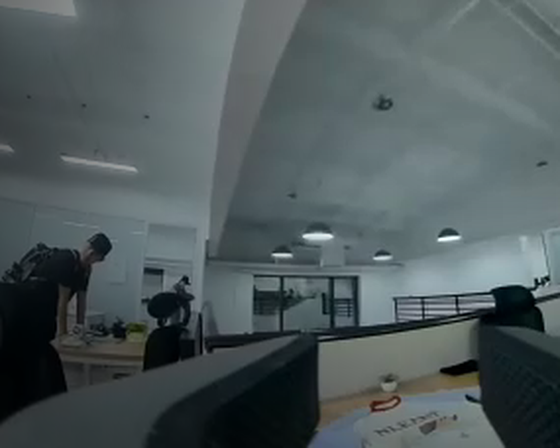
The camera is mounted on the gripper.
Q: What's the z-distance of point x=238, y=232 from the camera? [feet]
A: Roughly 21.2 ft.
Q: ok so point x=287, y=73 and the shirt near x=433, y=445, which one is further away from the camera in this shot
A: Point x=287, y=73.
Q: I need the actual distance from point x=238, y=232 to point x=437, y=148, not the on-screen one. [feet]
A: Roughly 13.9 ft.
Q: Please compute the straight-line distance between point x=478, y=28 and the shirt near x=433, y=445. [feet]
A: Roughly 10.0 ft.
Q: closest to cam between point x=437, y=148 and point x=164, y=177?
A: Point x=437, y=148.
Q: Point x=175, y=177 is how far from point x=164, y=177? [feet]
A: Roughly 0.7 ft.
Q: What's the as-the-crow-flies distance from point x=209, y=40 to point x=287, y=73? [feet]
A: Roughly 2.9 ft.
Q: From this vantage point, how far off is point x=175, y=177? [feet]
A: Roughly 18.2 ft.
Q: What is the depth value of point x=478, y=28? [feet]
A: Roughly 6.4 ft.
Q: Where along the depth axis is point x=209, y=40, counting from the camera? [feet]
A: Roughly 9.4 ft.
